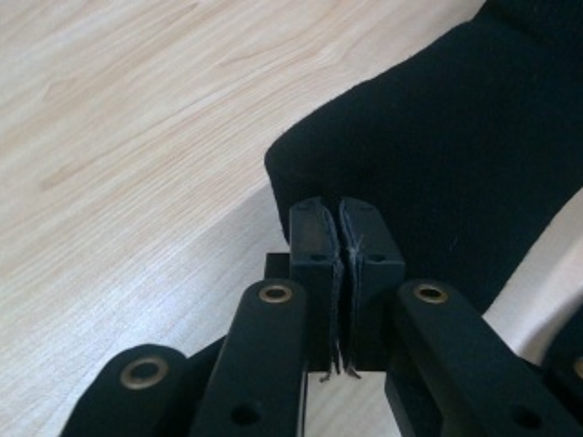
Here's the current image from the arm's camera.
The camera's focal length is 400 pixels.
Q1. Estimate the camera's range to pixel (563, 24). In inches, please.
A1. 8.0 in.

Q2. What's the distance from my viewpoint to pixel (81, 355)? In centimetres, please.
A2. 16.2 cm.

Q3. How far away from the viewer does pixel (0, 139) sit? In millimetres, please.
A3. 217 mm.

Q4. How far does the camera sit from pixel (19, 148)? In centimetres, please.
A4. 21.3 cm.

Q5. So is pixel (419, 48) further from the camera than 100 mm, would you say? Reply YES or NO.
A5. YES.

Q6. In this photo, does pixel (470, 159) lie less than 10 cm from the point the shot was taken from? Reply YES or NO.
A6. NO.

